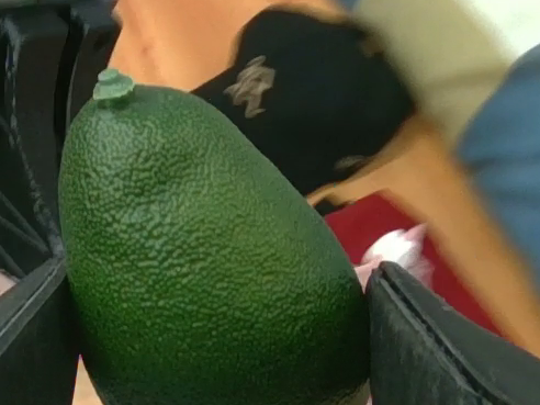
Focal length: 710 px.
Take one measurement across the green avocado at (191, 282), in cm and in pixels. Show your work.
Actual size ≈ 5.0 cm
Edge pixels: (82, 343), (317, 213)
Apparent size = √((317 - 82)² + (343 - 213)²) = 269 px
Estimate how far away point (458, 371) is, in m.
0.09
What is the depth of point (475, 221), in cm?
63.7
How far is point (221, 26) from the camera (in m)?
0.81
